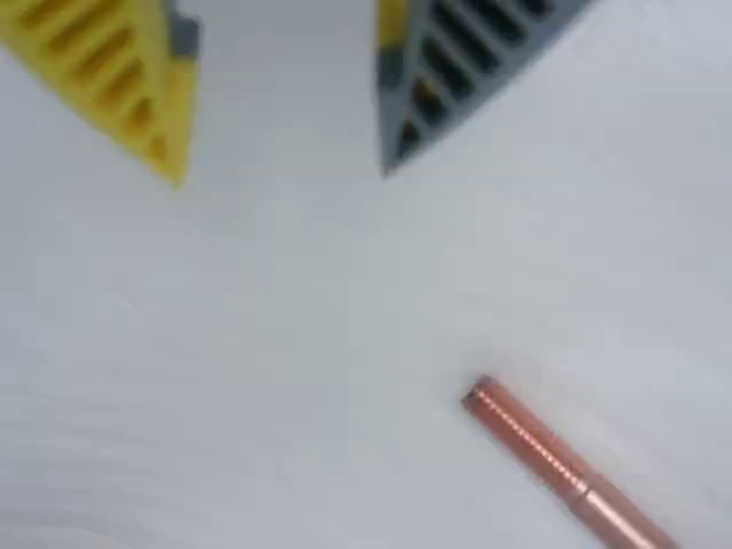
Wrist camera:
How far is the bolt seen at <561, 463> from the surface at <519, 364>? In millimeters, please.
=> 37 mm.
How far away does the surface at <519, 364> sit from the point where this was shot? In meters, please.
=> 0.198 m.
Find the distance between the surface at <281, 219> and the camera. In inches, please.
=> 7.7 in.
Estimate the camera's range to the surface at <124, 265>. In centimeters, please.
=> 20.1 cm.
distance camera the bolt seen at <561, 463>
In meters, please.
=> 0.187 m.
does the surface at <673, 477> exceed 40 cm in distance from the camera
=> Nope.
